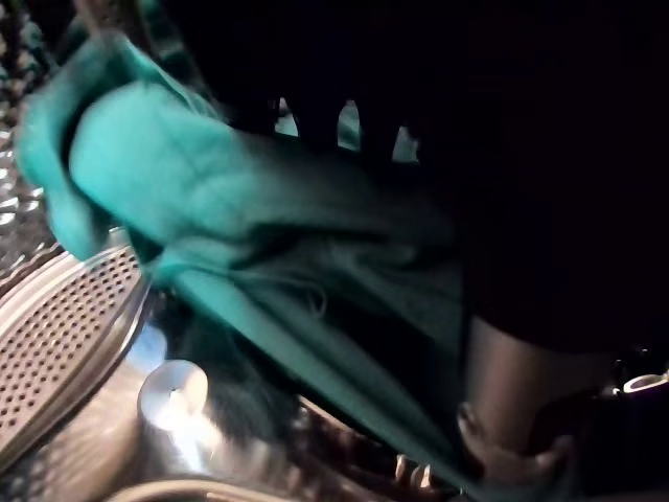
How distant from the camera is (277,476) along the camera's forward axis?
107mm

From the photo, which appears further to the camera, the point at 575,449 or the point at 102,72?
the point at 102,72

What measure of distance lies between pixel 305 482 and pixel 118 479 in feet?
0.24

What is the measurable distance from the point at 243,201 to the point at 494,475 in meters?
0.09

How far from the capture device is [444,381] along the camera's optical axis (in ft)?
0.29

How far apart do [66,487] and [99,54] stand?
15.1 centimetres

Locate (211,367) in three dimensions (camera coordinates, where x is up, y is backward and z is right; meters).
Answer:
(-0.040, -0.136, -0.054)

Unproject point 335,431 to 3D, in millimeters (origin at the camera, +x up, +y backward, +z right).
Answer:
(-56, -115, -2)

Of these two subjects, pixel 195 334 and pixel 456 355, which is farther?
pixel 195 334

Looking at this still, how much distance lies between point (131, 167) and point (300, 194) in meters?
0.05

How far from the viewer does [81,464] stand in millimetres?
125

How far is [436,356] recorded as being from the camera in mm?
90

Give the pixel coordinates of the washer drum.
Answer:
[72,335]

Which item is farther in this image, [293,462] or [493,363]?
[293,462]

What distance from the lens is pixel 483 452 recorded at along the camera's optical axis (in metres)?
0.07

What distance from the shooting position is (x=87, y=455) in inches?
4.99

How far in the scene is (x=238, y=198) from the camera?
0.282 feet

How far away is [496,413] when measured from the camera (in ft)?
0.22
